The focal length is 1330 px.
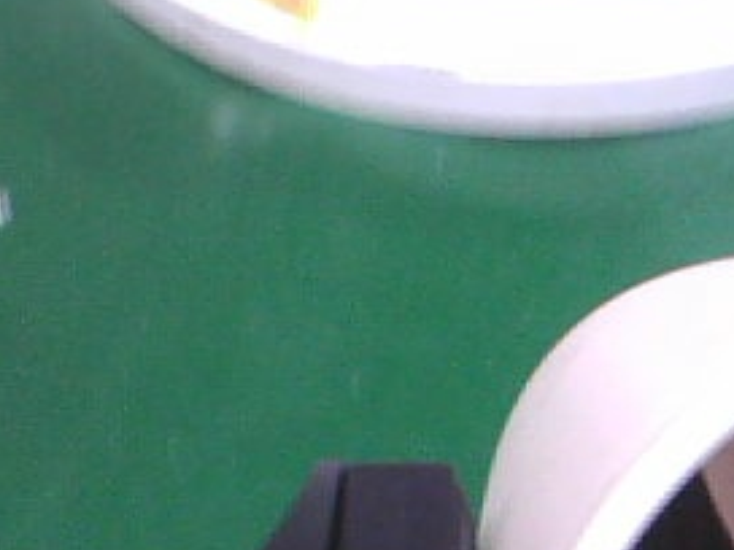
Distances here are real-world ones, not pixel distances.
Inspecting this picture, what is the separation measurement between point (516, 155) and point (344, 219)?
0.071 meters

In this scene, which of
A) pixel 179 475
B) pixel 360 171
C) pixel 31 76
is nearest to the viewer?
pixel 179 475

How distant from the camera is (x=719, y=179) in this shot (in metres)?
0.491

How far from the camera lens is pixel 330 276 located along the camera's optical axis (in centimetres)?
49.4

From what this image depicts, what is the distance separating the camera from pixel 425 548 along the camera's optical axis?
0.100 m

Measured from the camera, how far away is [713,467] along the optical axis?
0.168 metres

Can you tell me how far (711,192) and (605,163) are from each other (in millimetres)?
42

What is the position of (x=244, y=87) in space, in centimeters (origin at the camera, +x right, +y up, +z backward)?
(-5.0, 7.7, -55.4)

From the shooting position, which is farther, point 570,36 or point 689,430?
point 570,36

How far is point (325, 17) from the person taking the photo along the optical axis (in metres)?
0.514

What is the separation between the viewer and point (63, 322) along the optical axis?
502mm

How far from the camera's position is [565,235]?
0.488m

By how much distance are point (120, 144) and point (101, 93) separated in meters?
0.031

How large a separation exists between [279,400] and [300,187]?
0.093m

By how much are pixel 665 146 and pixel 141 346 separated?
20.8cm

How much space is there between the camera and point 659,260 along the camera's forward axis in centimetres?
47.6

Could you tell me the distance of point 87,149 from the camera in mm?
548

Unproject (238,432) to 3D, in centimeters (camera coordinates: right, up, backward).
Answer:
(-4.3, -5.3, -46.4)

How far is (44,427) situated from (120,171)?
11.2 centimetres

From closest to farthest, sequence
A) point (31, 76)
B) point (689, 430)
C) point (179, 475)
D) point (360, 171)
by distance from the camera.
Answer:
point (689, 430), point (179, 475), point (360, 171), point (31, 76)

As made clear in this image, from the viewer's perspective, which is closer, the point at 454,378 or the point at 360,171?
the point at 454,378

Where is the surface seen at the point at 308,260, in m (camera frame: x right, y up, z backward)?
(-0.021, 0.006, -0.500)
